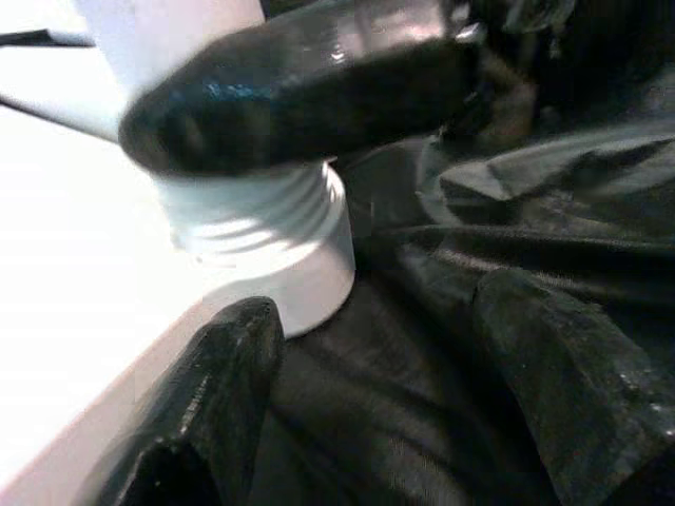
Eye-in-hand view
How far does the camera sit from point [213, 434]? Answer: Looks like 6.2 centimeters.
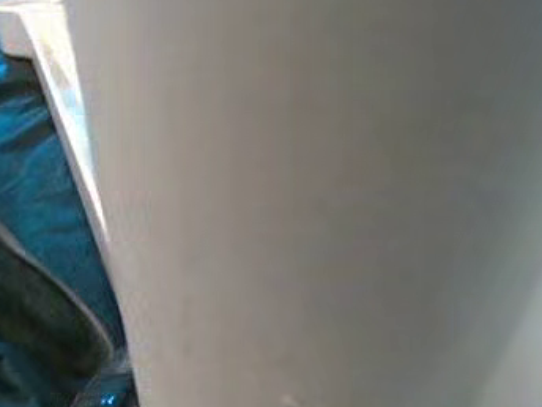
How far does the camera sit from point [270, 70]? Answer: Looks like 5.3 centimeters.
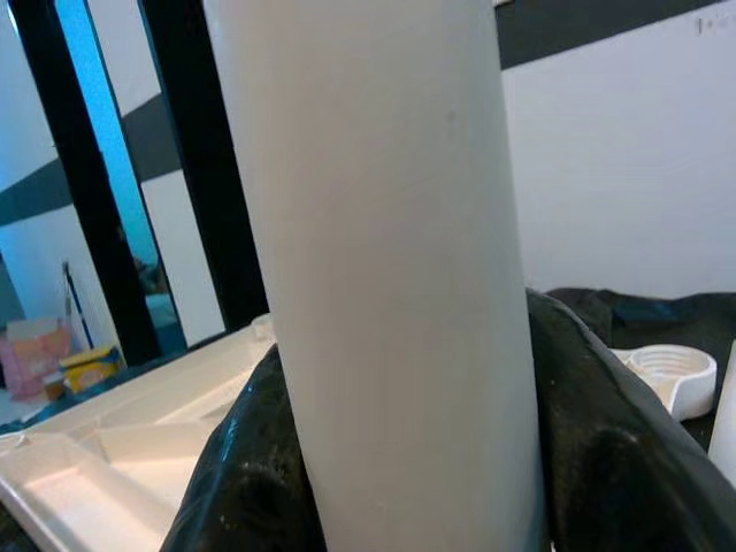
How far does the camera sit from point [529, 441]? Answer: Looks like 6.0 centimeters.
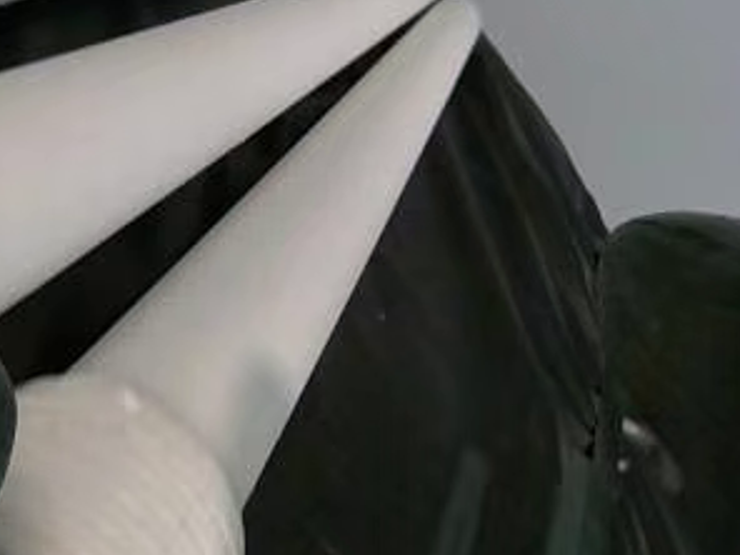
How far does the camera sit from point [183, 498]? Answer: Looks like 11.7 centimeters.
